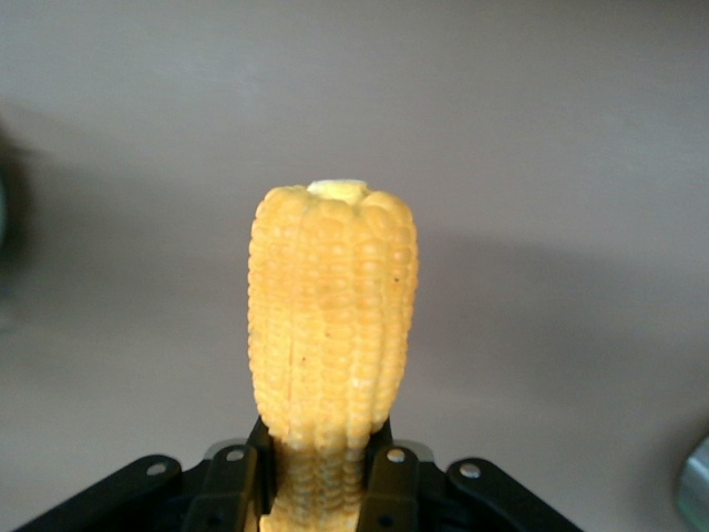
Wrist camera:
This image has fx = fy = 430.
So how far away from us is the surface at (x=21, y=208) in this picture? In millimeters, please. The surface at (x=21, y=208) sits about 489 millimeters away.
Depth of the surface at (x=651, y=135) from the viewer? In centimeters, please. Approximately 41.5 centimeters.
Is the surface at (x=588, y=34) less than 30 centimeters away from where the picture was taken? no
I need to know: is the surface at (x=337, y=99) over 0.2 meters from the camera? yes
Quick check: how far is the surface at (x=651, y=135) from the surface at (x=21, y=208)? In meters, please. approx 0.682 meters
